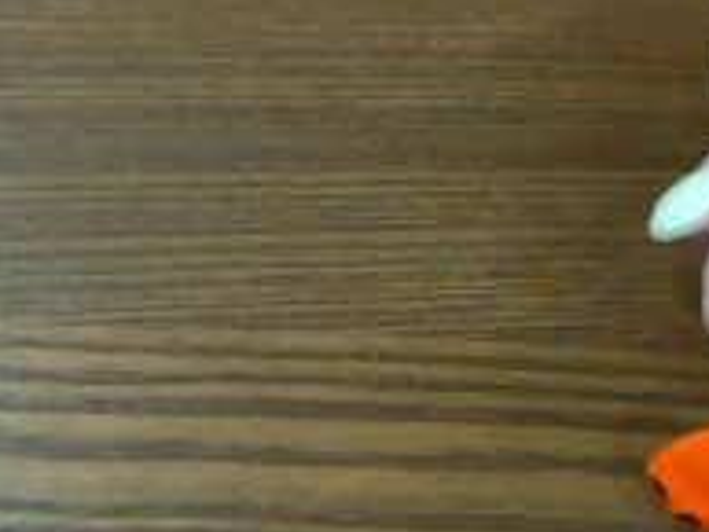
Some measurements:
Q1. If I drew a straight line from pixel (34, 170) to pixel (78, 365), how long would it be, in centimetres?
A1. around 4.0cm

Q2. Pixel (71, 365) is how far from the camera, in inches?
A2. around 8.3in

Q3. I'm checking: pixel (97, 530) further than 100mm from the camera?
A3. yes

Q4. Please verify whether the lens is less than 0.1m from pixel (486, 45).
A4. no

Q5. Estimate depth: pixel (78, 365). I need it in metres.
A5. around 0.210m

